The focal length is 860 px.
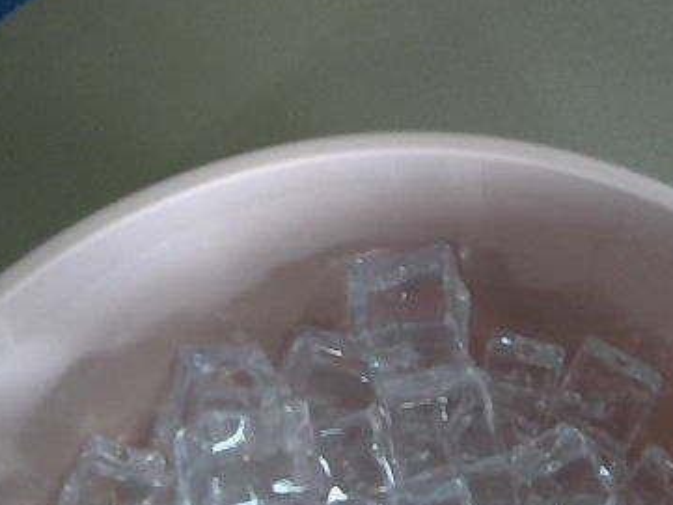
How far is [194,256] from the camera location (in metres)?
0.17

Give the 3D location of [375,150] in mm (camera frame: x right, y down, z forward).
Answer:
(6, -16, 133)

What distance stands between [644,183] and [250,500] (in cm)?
10.3

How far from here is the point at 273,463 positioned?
185 millimetres

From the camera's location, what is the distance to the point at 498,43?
9.16 inches

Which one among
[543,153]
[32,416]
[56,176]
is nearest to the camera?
[543,153]

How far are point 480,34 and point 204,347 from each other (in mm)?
112

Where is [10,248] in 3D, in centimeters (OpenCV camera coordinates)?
(-8.5, -0.1, 23.1)

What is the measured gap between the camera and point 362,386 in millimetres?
193

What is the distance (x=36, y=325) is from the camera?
147mm

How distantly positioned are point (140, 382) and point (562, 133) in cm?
12.8

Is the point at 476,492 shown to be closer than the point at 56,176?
Yes

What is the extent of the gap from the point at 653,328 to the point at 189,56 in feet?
0.45

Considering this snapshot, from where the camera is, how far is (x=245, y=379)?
0.19 meters

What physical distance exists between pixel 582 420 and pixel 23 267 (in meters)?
0.13

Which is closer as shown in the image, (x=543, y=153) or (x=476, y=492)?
(x=543, y=153)

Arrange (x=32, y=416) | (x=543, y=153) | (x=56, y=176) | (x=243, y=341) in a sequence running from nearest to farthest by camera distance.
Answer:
(x=543, y=153) < (x=32, y=416) < (x=243, y=341) < (x=56, y=176)

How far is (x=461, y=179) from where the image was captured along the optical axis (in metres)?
0.15

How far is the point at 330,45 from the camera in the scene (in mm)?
232

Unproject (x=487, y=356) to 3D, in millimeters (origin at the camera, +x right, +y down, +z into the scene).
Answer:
(35, 24, 202)

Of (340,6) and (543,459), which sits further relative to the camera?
(340,6)

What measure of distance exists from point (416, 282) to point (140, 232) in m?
0.07

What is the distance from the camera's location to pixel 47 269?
131mm
